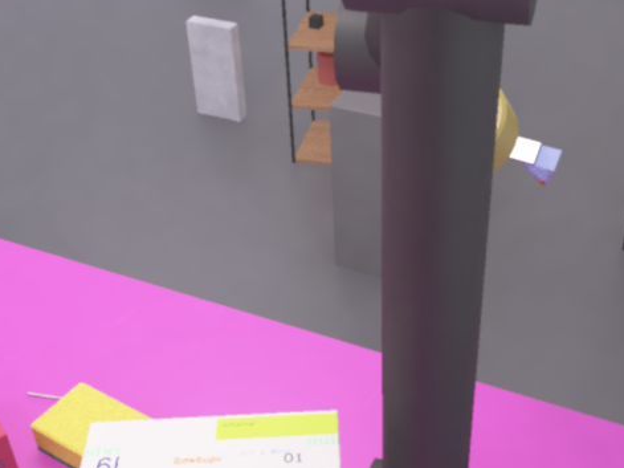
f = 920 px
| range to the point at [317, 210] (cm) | 254.6 |
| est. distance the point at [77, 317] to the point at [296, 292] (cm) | 126.5 |
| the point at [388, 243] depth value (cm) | 50.2 |
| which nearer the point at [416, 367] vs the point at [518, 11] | point at [518, 11] |
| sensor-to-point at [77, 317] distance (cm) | 102.1 |
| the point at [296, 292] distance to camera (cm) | 226.6 |
